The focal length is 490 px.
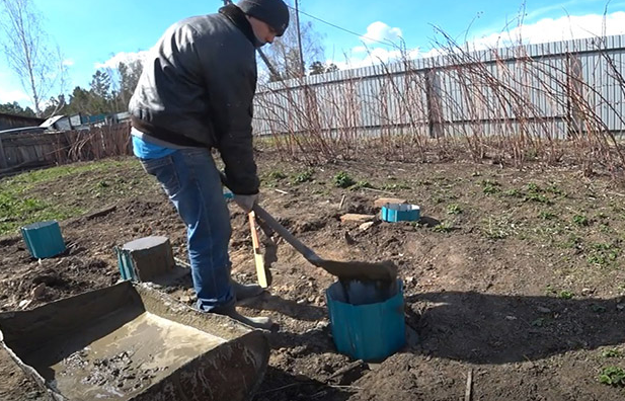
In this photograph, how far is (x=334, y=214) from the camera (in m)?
4.39

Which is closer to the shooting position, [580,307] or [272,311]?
[580,307]

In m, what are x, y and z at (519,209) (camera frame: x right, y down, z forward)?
(1.69, 0.07, 4.00)

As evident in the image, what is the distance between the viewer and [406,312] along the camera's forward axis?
272 centimetres

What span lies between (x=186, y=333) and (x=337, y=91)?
6.44 m

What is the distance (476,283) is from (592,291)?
602 millimetres

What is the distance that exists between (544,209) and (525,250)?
34.8 inches

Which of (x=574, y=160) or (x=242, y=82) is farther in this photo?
(x=574, y=160)

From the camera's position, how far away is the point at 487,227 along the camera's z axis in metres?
3.71

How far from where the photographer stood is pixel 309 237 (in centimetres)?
409

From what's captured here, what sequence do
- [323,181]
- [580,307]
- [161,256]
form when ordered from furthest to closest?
[323,181] → [161,256] → [580,307]

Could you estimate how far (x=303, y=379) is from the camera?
7.40 feet

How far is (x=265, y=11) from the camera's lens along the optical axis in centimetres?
233

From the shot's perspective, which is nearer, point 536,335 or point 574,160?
point 536,335

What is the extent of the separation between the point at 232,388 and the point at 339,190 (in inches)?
142

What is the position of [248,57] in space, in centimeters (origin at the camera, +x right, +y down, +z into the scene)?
(-29, -65, 221)

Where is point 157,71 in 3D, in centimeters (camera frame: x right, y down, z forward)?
(-72, -60, 227)

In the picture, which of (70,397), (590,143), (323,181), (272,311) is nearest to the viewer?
(70,397)

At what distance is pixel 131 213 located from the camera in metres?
5.75

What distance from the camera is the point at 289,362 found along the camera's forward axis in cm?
240

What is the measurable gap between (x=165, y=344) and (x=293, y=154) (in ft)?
18.2

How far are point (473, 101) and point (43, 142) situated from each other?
12.2 metres

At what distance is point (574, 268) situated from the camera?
2.89 metres
